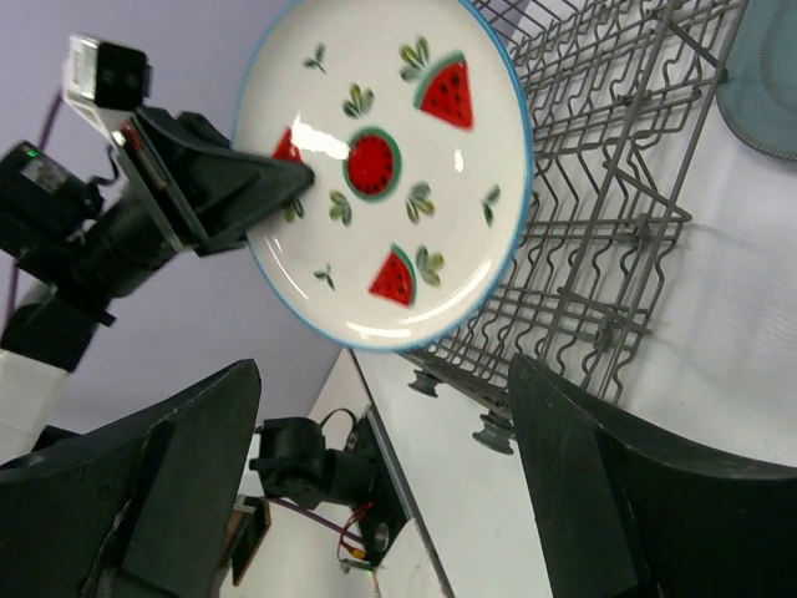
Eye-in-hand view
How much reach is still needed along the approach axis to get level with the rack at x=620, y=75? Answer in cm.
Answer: 37.8 centimetres
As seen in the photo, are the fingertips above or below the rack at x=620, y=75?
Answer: below
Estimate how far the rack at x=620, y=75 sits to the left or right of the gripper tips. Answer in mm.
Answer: 215 millimetres right
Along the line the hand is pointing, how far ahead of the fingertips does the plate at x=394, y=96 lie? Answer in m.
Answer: 0.170 metres
